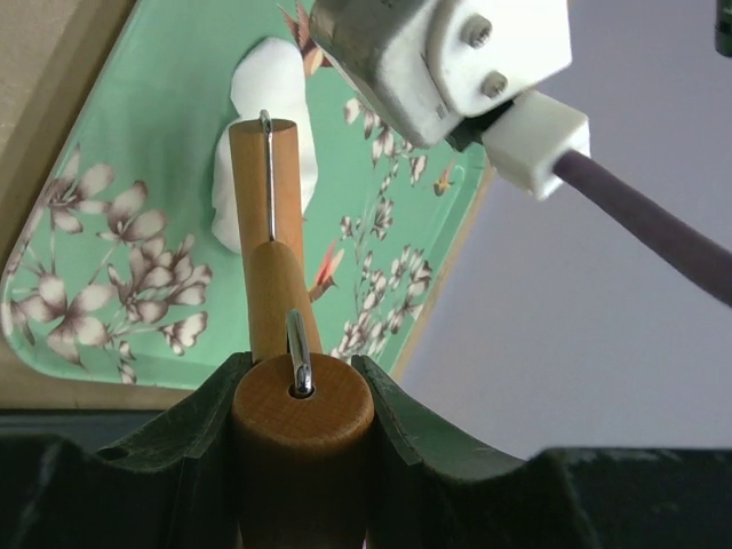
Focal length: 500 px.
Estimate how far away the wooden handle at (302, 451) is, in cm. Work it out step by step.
Physical size ≈ 2.5 cm
Endpoints: (238, 451), (368, 451)
Size in pixels = 368 − 238 = 130 px
Depth = focal length × physical size ÷ size in pixels = 500 × 2.5 ÷ 130 = 9.6 cm
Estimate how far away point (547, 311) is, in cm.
62.3
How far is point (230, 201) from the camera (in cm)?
27.3
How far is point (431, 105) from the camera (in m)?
0.108
